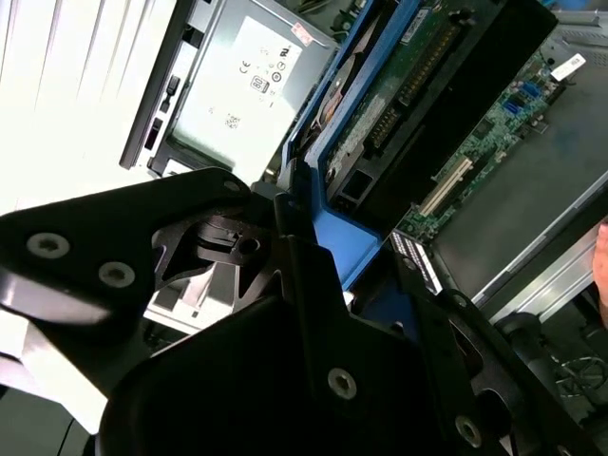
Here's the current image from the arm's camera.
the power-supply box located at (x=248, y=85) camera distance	26.9 centimetres
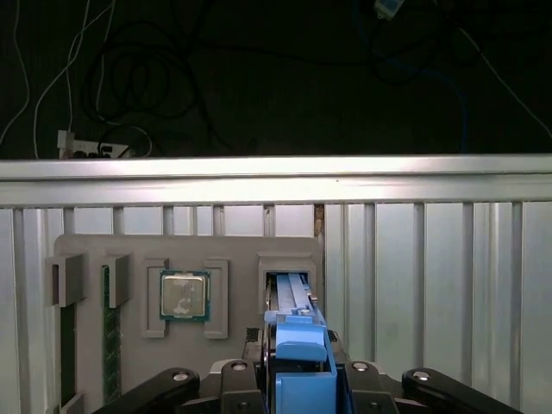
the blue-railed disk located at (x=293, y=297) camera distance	18.1 centimetres
